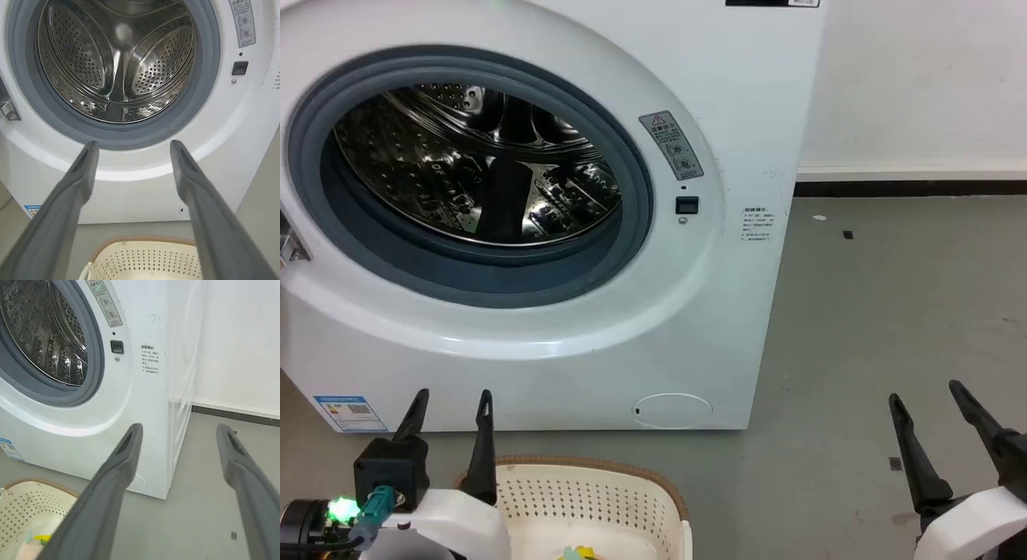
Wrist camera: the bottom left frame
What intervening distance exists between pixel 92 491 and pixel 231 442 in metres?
0.067

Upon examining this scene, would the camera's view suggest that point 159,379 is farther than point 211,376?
No

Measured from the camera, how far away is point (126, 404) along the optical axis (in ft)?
1.319

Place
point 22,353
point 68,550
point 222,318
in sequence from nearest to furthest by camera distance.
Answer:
point 68,550 < point 22,353 < point 222,318

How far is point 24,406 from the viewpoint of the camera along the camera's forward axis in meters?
0.580

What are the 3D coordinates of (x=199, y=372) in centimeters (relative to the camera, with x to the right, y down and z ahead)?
(26.2, -21.4, 82.3)

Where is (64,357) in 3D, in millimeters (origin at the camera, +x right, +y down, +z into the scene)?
(-271, -225, 745)

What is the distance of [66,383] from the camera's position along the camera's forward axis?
59.2 cm

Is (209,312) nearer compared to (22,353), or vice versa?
(22,353)

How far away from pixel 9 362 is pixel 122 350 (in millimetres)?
356

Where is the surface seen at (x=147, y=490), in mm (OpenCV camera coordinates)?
(23, 219, 596)

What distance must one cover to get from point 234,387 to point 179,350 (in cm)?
54.1

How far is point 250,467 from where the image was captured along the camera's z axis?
0.245 ft

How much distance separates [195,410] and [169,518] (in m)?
0.544

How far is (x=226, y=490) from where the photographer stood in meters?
0.623

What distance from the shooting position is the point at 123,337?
1.104 feet

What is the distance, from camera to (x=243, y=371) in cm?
74.2

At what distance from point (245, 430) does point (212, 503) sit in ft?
1.363

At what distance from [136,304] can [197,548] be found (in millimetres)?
591

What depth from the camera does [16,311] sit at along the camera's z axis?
0.608 m

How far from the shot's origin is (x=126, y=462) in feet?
0.287

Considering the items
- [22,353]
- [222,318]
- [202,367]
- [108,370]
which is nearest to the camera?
[108,370]

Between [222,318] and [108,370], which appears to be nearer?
[108,370]
